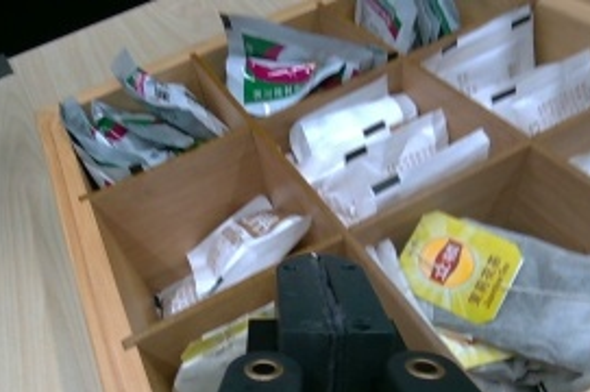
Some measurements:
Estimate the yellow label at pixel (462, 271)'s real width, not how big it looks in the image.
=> Looks like 1.2 in.
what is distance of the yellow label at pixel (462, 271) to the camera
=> That's 5.6 in.
